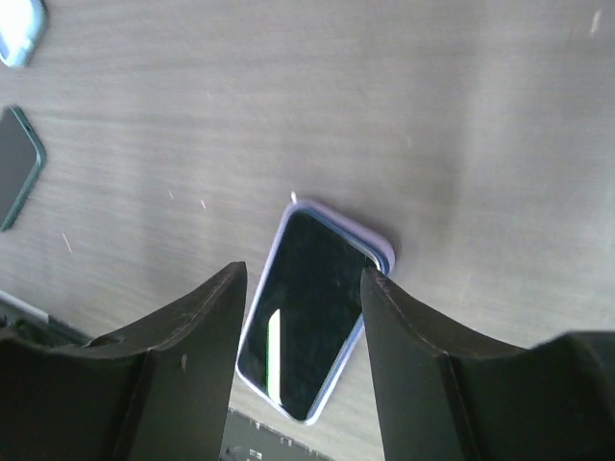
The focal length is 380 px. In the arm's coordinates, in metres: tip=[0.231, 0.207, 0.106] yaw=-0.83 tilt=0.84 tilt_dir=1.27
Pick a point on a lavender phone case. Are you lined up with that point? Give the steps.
Lavender phone case: at (361, 237)
Where the gripper would land if lowered vertically: (368, 242)
Offset right in the picture ≈ -0.006 m
Offset up in the picture ≈ 0.001 m
Picture right, in the arm's axes = (cos(yaw), sin(yaw)) = (cos(-0.83), sin(-0.83)) = (0.675, -0.738)
Picture up, in the arm's axes = (-sin(yaw), cos(yaw)) = (0.738, 0.675)
Move = offset right * picture right + offset up * picture up = -0.006 * (0.675, -0.738) + 0.001 * (0.738, 0.675) = (-0.003, 0.005) m
Target = tip + move = (0.231, 0.207) + (-0.003, 0.005) = (0.228, 0.212) m
Distance to move = sqrt((-0.003)^2 + 0.005^2) = 0.006 m
Lined up (within 0.02 m)? 0.006 < 0.02, so yes
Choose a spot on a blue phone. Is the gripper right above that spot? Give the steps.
Blue phone: at (22, 16)
Where the gripper would land if lowered vertically: (368, 242)
Offset right in the picture ≈ -0.332 m
Offset up in the picture ≈ 0.173 m
Picture right, in the arm's axes = (cos(yaw), sin(yaw)) = (cos(-0.83), sin(-0.83)) = (0.675, -0.738)
Picture up, in the arm's axes = (-sin(yaw), cos(yaw)) = (0.738, 0.675)
Move = offset right * picture right + offset up * picture up = -0.332 * (0.675, -0.738) + 0.173 * (0.738, 0.675) = (-0.096, 0.362) m
Target = tip + move = (0.231, 0.207) + (-0.096, 0.362) = (0.135, 0.569) m
Distance to move = sqrt((-0.096)^2 + 0.362^2) = 0.375 m
Lined up (within 0.02 m)? 0.375 >= 0.02, so no
